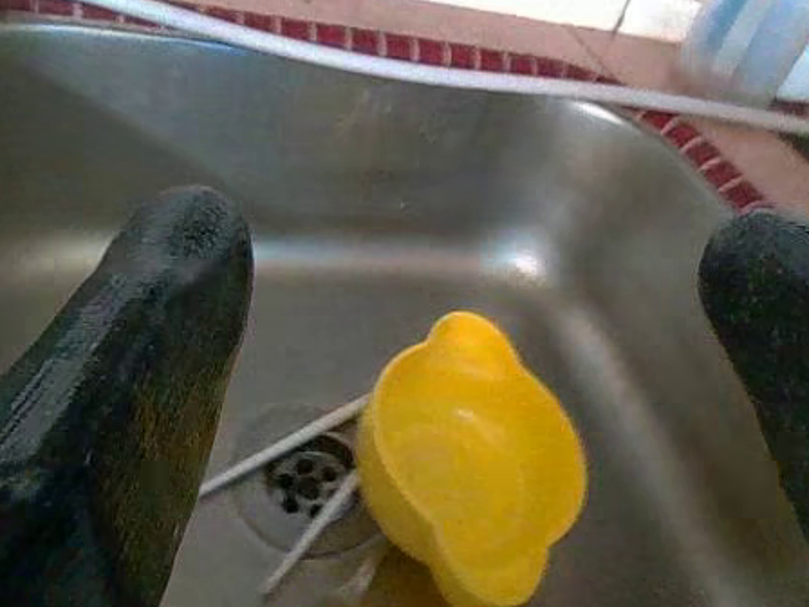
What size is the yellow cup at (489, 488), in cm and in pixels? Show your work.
Physical size ≈ 10.5 cm
Edges: (386, 365), (548, 557)
Size in the image = √((548 − 386)² + (557 − 365)²) = 251 px
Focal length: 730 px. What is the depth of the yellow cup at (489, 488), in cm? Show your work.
Depth = focal length × physical size / size in the image = 730 × 10.5 / 251 = 30.5 cm
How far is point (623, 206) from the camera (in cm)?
43.1
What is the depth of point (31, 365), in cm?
6.3
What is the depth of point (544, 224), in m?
0.461
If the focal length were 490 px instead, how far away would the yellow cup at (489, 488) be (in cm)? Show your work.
Depth = focal length × physical size / size in the image = 490 × 10.5 / 251 = 20.5 cm
